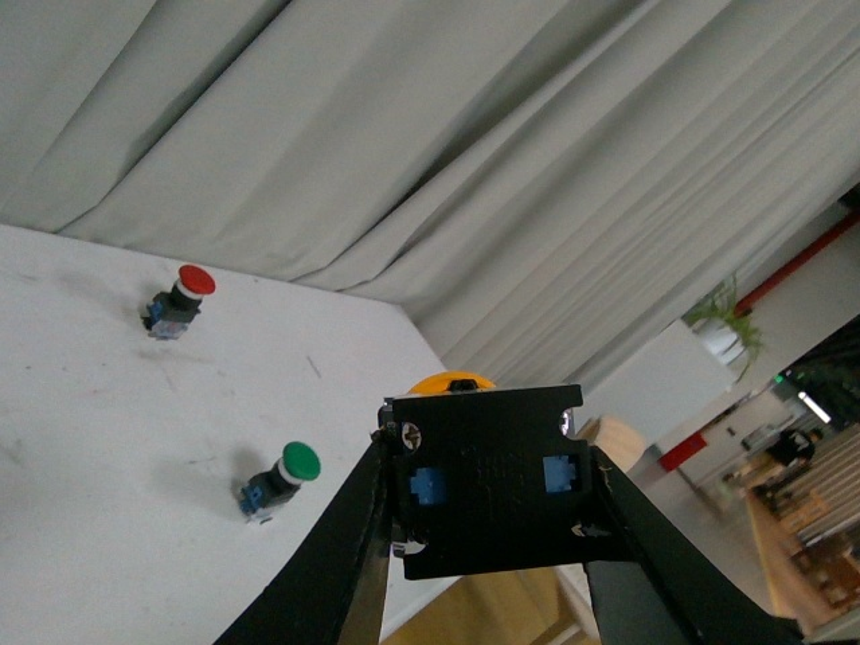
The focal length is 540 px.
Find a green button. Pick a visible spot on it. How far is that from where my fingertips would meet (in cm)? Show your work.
Where the fingertips would meet: at (477, 443), depth ≈ 10.2 cm
Green button: at (300, 457), depth ≈ 45.5 cm
Forward = object depth − fingertip depth = 45.5 − 10.2 = 35.3 cm
Right of the fingertips ≈ -12.0 cm
Down from the fingertips ≈ 8.7 cm
Straight-line distance = √(forward² + right² + down²) = √(35.3² + (-12.0)² + 8.7²) = 38.3 cm
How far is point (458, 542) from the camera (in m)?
0.086
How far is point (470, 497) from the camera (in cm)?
8.7
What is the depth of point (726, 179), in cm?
124.6
